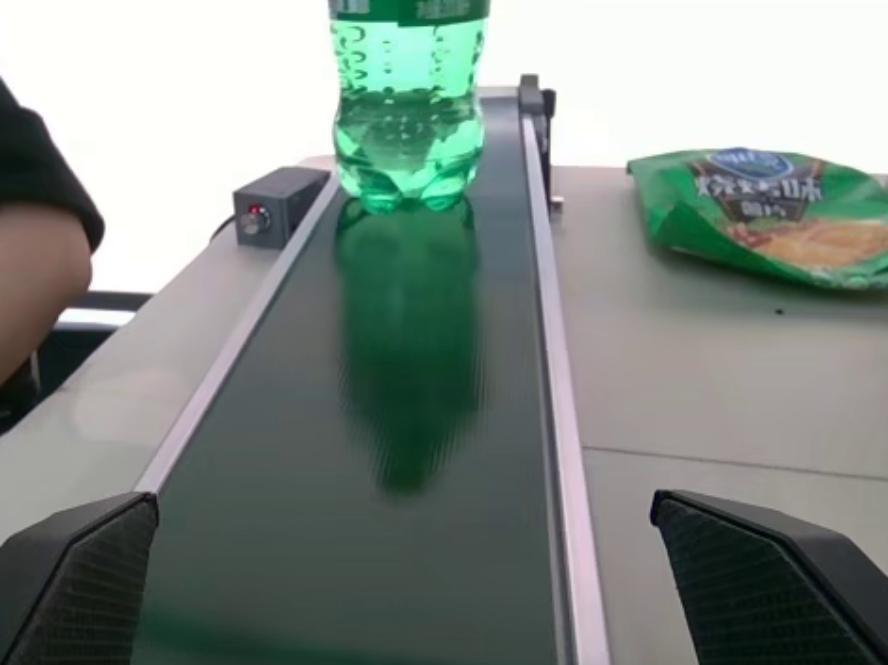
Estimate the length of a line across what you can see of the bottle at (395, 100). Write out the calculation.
True span ~ 5.6 cm
Endpoints: (340, 100), (477, 100)
Apparent span = 477 - 340 = 137 px
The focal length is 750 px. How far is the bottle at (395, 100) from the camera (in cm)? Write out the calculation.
Distance from the camera = focal length * true span / apparent span = 750 * 5.6 / 137 = 30.7 cm
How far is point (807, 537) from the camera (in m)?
0.075
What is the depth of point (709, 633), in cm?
9.0
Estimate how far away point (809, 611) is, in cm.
6.9
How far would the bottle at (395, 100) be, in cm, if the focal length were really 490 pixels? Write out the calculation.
Distance from the camera = focal length * true span / apparent span = 490 * 5.6 / 137 = 20.0 cm
